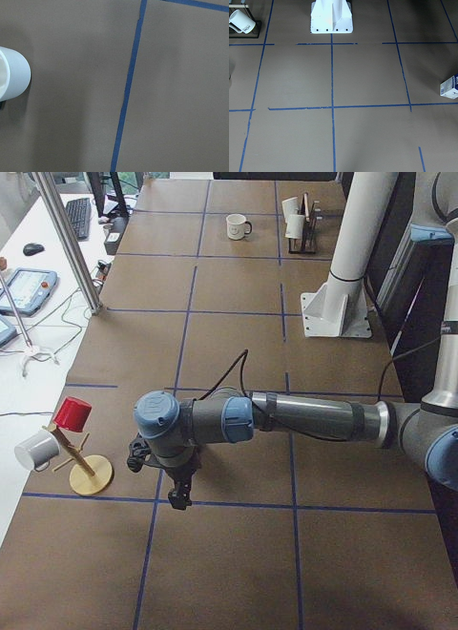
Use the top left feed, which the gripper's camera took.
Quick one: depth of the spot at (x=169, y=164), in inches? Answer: Around 14 inches
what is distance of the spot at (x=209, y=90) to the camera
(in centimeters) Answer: Around 36 centimeters
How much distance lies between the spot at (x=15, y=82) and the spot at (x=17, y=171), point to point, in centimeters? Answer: Around 18 centimeters
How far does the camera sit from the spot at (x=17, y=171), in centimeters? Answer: Around 36 centimeters
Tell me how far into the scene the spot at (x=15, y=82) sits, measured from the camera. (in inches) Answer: Around 11 inches
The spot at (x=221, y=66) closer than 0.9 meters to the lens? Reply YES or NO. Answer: YES
